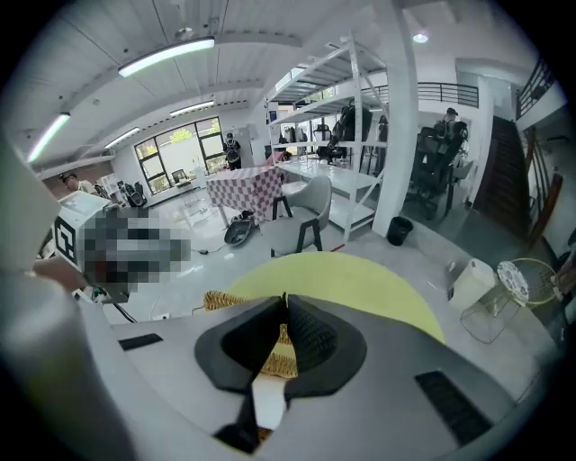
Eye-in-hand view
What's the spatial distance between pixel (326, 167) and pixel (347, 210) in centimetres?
75.4
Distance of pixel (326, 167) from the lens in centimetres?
197.1
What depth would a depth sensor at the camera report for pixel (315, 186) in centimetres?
101.9
